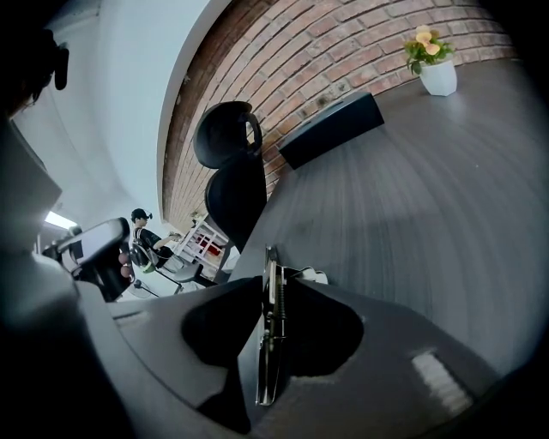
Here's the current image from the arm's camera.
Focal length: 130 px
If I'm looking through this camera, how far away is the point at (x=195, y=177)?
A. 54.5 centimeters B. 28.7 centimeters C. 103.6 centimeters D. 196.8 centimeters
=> C
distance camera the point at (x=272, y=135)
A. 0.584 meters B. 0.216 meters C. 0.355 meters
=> A
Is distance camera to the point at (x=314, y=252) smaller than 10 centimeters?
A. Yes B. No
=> B
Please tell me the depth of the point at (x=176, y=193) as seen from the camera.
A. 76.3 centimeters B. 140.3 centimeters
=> B
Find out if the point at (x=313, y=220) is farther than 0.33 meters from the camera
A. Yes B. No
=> B
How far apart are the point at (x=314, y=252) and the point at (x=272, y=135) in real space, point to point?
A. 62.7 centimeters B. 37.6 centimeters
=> A
